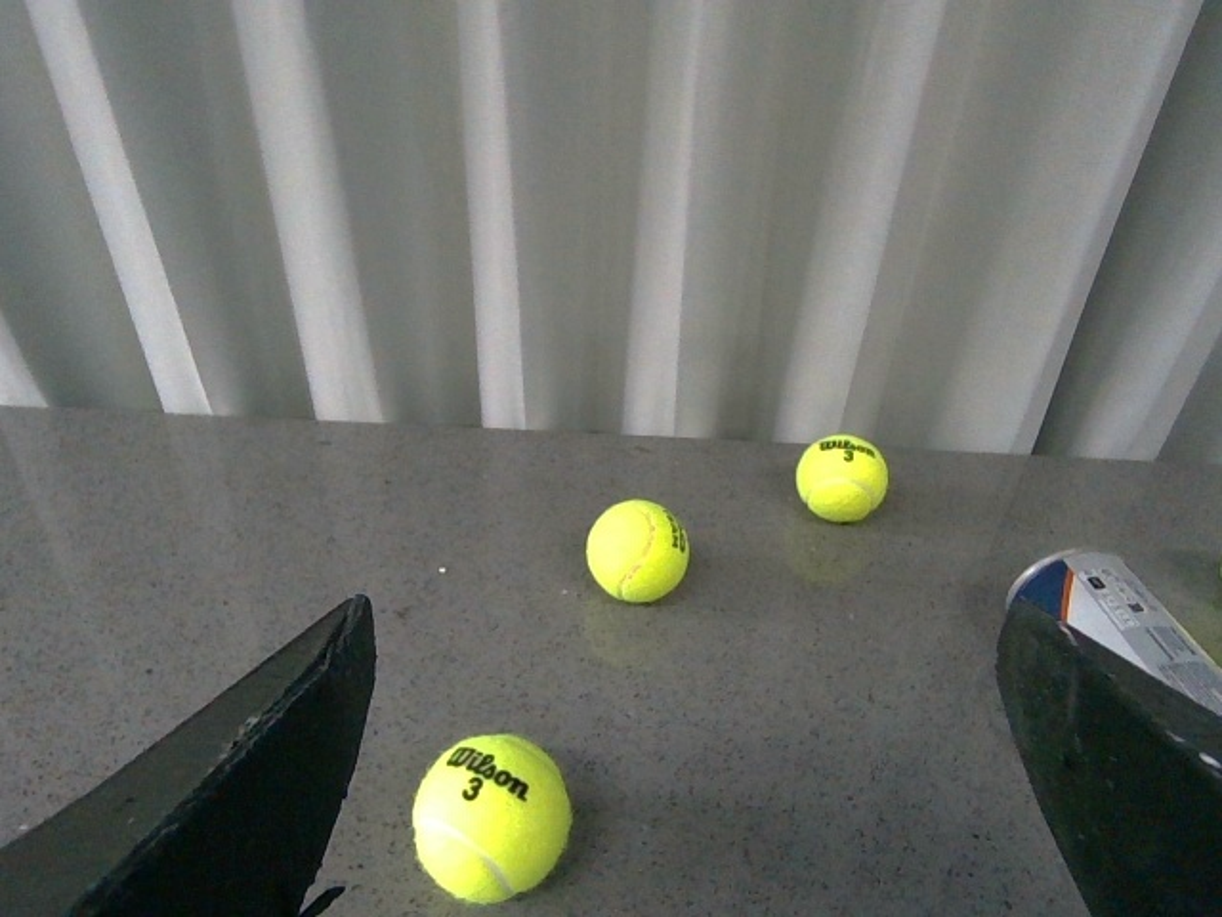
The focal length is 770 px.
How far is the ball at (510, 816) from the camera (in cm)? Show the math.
Real span: about 6.6 cm
Opposite edges: (413, 829), (571, 809)
Apparent span = sqrt((571 - 413)^2 + (829 - 809)^2) = 159 px
Distance = focal length * real span / apparent span = 770 * 6.6 / 159 = 32.0 cm
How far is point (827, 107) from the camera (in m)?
0.57
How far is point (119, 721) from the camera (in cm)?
40.0
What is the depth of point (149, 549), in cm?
52.4
